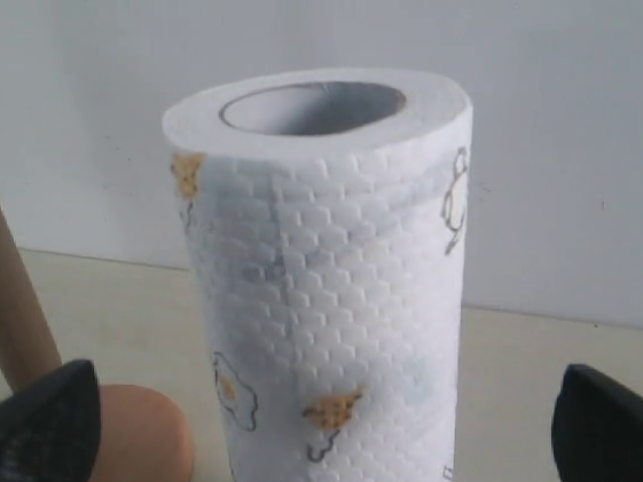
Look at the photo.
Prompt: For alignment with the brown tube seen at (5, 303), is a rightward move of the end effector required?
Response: no

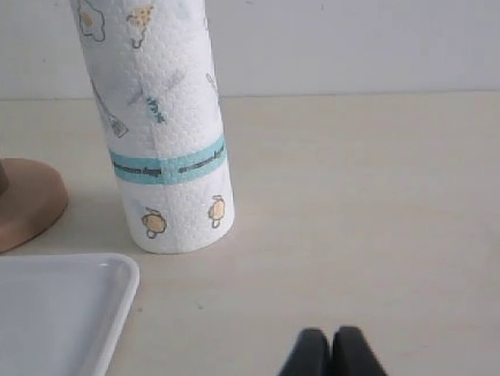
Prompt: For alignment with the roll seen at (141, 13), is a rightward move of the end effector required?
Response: no

